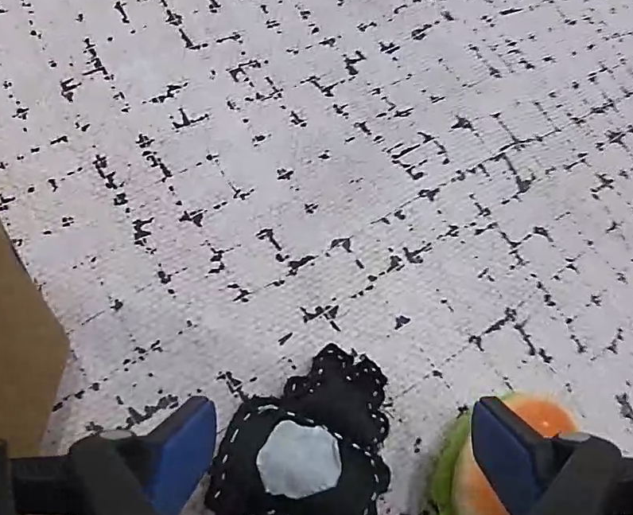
- What's the camera-distance offset of the spot at pixel (388, 118) beyond the spot at pixel (541, 356)? (Unit: centimeters)
- 3.6 cm.
- What's the straight distance from the patterned bedspread at (393, 94) over to the spot at pixel (40, 321)? (Unit: centimeters)
- 18.8 cm.
- Depth reading at the spot at pixel (91, 341)? (Unit: centimeters)
- 19.4 cm.
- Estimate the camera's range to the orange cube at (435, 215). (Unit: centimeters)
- Not in the image.
